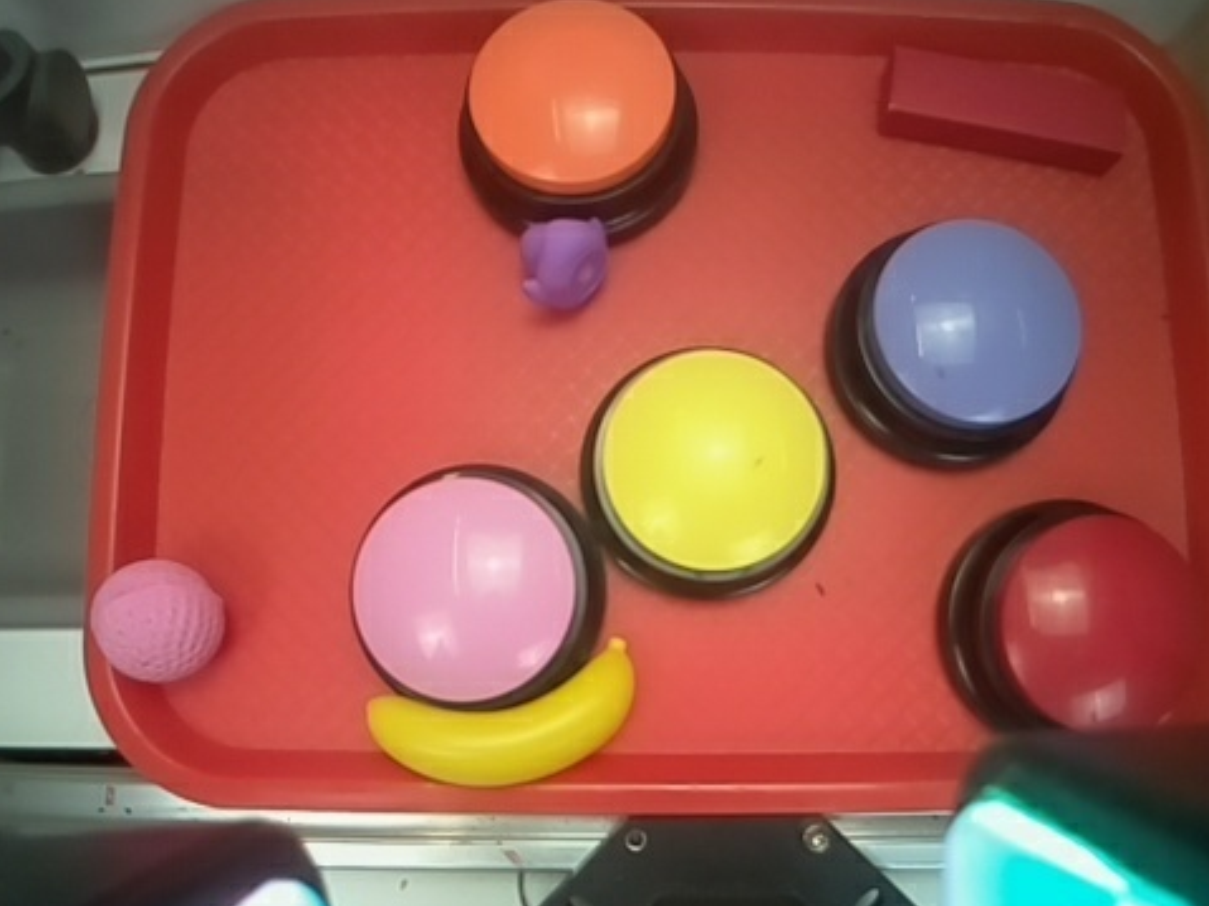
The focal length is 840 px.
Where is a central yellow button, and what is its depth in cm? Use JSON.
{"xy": [713, 468], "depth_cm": 25.7}
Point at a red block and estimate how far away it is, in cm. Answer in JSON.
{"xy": [1000, 107], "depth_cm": 29.7}
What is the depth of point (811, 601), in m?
0.289
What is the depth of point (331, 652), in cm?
28.2
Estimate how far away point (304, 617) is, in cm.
28.3
